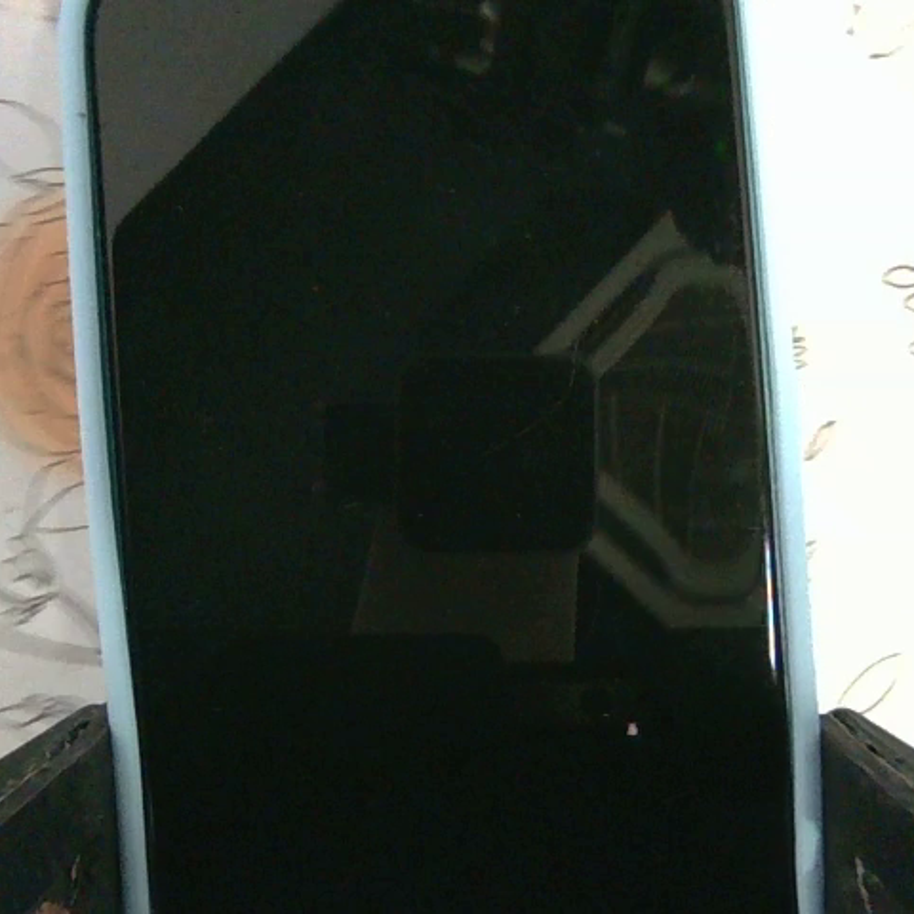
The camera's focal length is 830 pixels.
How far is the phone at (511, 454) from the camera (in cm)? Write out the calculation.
Physical size ≈ 7.8 cm
Endpoints: (87, 468), (789, 445)
Size in pixels = √((789 − 87)² + (468 − 445)²) = 702 px
Distance = focal length × physical size ÷ size in pixels = 830 × 7.8 ÷ 702 = 9.2 cm
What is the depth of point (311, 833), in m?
0.089
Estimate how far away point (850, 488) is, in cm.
10.1
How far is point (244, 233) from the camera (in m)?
0.091
